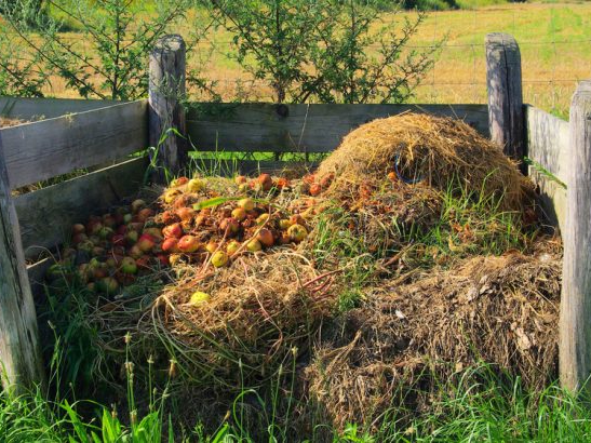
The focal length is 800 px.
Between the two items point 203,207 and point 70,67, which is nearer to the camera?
point 203,207

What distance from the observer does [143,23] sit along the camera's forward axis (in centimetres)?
589

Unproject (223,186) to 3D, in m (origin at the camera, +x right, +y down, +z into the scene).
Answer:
(-0.46, -0.22, 5.03)

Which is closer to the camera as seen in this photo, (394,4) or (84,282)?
(84,282)

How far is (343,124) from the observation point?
551cm

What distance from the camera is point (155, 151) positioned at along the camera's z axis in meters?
5.41

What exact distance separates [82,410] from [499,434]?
2.04 meters

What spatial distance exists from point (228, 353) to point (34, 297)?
3.84 feet

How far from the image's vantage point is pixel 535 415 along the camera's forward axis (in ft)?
12.0

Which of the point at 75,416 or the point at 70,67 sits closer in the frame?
the point at 75,416

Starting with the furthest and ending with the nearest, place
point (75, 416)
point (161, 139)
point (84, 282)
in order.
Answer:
1. point (161, 139)
2. point (84, 282)
3. point (75, 416)

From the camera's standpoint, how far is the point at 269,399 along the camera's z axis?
3.85 metres

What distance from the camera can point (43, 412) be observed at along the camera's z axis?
3.87m

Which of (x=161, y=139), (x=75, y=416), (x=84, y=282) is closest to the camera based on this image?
(x=75, y=416)

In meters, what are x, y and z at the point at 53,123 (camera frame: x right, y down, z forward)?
(-1.36, -0.55, 4.48)

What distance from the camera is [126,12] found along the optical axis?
19.0 feet

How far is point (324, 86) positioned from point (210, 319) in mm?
2597

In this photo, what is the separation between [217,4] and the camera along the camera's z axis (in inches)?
227

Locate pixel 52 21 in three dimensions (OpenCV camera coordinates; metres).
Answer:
(-1.78, -1.47, 5.85)

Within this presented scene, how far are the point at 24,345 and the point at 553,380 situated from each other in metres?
2.51

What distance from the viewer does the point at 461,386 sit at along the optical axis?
3.69 m

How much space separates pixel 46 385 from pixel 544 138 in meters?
3.10

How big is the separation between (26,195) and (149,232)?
72 centimetres
